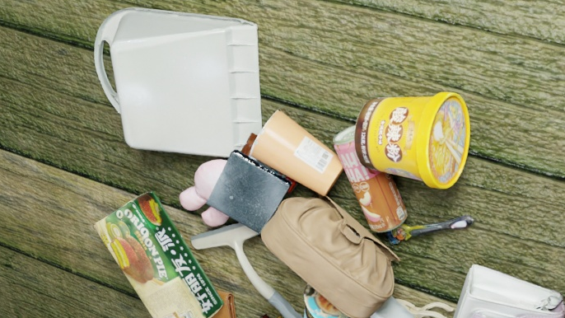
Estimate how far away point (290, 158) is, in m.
1.035
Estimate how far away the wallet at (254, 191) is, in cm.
110.8
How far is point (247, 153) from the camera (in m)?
1.115
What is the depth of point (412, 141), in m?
0.904
